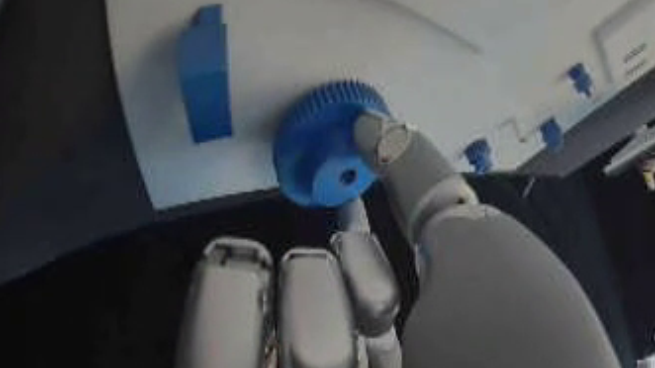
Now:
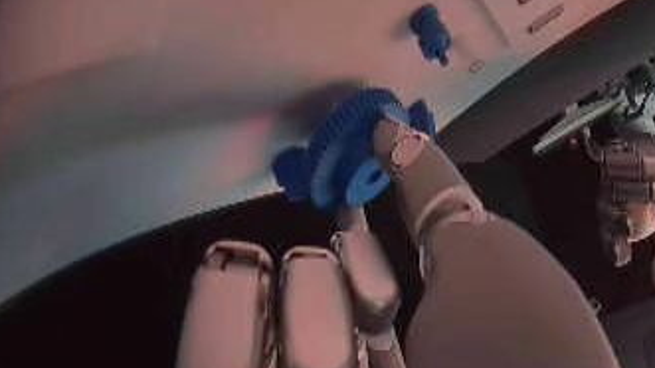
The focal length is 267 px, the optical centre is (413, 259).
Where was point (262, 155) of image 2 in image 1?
[466, 139]
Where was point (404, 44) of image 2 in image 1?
[558, 82]
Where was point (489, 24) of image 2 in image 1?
[600, 71]
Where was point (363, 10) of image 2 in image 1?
[551, 64]
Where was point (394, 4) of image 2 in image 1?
[564, 62]
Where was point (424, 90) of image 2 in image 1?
[555, 110]
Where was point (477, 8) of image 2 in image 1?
[597, 63]
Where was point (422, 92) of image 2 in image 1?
[553, 112]
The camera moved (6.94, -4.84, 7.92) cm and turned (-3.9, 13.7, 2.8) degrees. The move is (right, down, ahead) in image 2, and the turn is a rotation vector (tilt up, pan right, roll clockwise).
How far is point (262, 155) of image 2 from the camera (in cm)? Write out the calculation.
In image 1: (466, 139)
Lens distortion: too large to triangulate
Depth by eye ~ 12.4 cm
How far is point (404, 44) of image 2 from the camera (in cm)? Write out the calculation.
In image 1: (558, 82)
Lens distortion: too large to triangulate
Depth by eye ~ 11.0 cm
